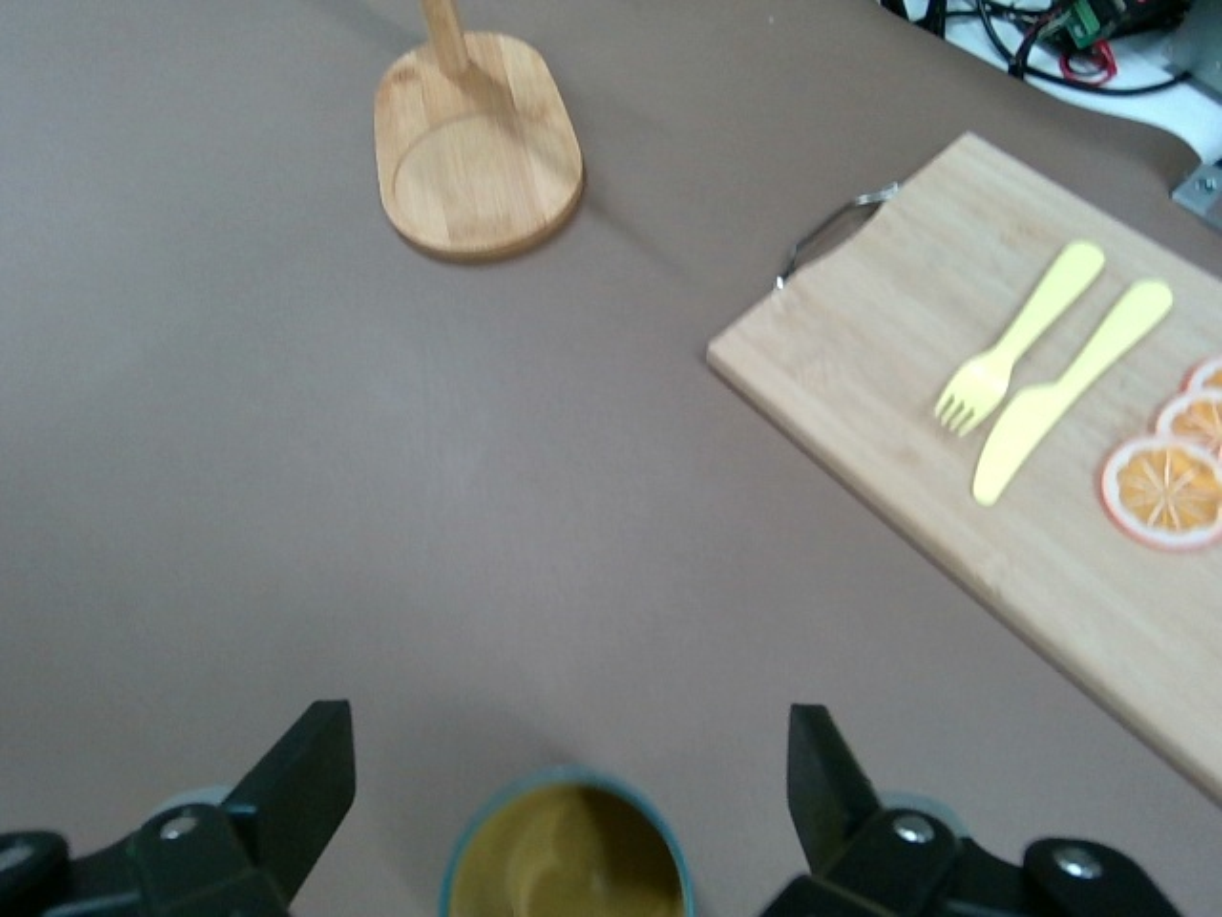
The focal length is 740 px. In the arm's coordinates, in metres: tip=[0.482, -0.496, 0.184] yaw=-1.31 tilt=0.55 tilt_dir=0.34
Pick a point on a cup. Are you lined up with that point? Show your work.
Cup: pixel (566, 845)
Going straight down, the gripper lands at: (610, 781)
Offset right in the picture ≈ -0.018 m
Offset up in the picture ≈ -0.022 m
Picture right, in the arm's axes = (cos(yaw), sin(yaw)) = (cos(-1.31), sin(-1.31)) = (0.258, -0.966)
Picture up, in the arm's axes = (-sin(yaw), cos(yaw)) = (0.966, 0.258)
Move = offset right × picture right + offset up × picture up = -0.018 × (0.258, -0.966) + (-0.022) × (0.966, 0.258) = (-0.026, 0.012) m
New position = tip + move = (0.482, -0.496) + (-0.026, 0.012) = (0.456, -0.484) m
Distance to move = √((-0.026)² + 0.012²) = 0.029 m
Lined up (within 0.02 m)? 0.029 ≥ 0.02, so no
